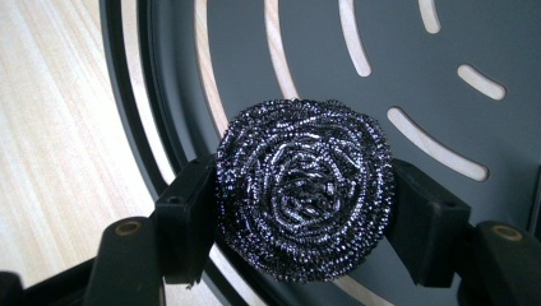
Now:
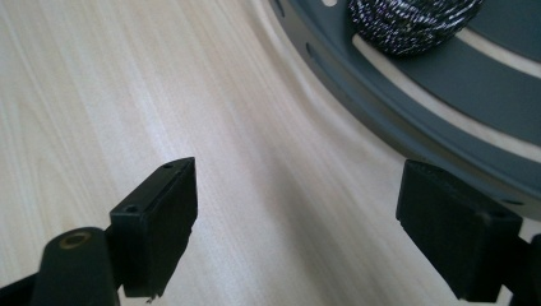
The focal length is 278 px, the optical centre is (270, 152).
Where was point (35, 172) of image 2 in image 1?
out of view
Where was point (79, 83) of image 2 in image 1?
out of view
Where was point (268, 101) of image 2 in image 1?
hidden
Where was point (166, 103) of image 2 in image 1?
[73, 249]
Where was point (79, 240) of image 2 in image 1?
on the gripper
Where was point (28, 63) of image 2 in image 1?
out of view
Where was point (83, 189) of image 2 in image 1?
out of view
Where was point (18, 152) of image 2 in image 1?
out of view
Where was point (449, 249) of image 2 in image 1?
on the gripper
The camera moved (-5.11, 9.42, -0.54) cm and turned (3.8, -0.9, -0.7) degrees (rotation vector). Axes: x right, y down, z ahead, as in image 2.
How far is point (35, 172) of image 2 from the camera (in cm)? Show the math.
Same point in image 1: out of view, so can't triangulate
Depth ≈ 16.8 cm
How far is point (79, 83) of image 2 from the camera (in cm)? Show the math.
Same point in image 1: out of view, so can't triangulate
Depth ≈ 17.2 cm
